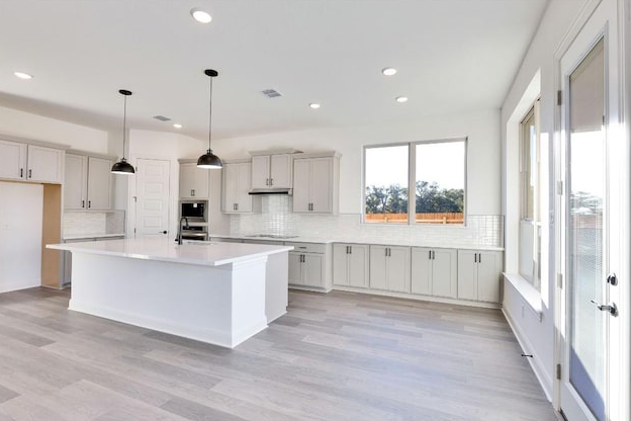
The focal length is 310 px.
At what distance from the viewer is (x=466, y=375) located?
2.55 m

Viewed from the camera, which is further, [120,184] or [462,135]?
[120,184]

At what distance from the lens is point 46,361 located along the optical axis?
2.75m

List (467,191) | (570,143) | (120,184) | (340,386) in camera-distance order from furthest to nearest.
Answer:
(120,184) > (467,191) > (340,386) > (570,143)

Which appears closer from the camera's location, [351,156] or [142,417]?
[142,417]

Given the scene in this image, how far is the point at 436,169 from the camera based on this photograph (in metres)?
5.21

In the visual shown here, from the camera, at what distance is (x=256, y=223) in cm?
649

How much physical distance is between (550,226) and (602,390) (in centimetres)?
109

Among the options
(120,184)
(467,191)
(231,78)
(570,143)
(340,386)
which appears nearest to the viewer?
(570,143)

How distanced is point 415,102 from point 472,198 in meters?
1.76

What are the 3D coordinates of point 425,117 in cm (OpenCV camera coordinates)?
(184, -155, 517)

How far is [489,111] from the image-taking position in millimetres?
4740

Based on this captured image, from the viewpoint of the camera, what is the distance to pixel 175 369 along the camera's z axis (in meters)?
2.63

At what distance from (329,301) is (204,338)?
2.04 meters

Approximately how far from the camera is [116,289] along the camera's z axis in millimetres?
3869

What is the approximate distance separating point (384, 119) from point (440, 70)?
187 centimetres

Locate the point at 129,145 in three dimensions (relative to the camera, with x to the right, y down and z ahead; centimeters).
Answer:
(-358, -126, 602)

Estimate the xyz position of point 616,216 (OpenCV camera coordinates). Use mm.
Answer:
(1333, 24, 1361)

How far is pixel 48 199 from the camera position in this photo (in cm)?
549

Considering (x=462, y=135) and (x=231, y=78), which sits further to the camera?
(x=462, y=135)

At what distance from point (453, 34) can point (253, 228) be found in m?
4.93

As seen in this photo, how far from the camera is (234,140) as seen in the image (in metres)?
6.76

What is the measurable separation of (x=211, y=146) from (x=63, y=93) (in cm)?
289
